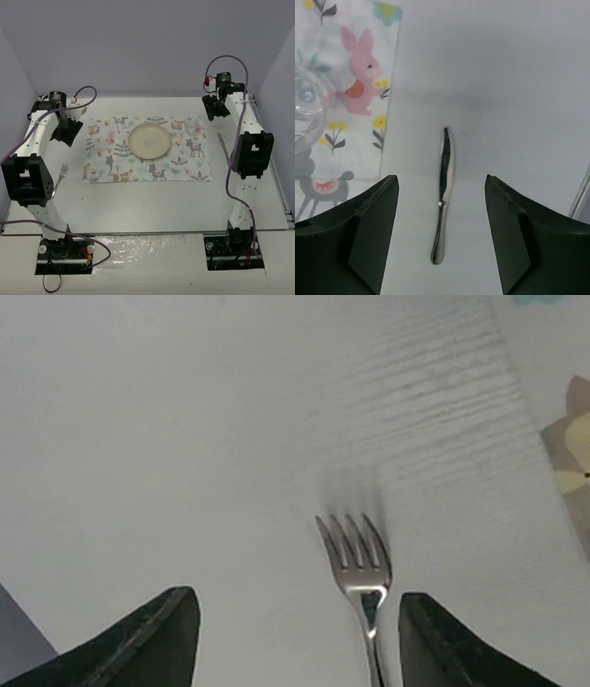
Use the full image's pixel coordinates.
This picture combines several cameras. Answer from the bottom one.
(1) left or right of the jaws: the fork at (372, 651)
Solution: right
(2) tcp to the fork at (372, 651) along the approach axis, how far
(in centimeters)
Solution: 7.4 centimeters
